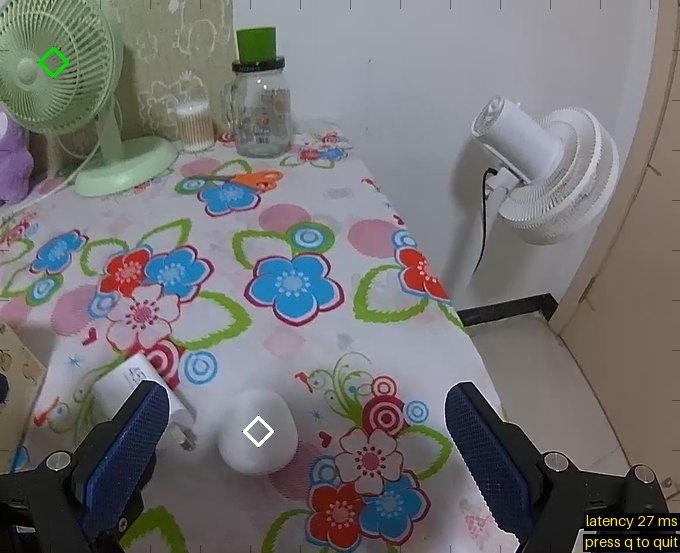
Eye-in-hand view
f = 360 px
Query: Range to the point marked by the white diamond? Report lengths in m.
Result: roughly 0.184m
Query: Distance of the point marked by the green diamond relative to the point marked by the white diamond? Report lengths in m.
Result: roughly 0.419m
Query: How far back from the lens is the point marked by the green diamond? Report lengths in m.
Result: roughly 0.241m
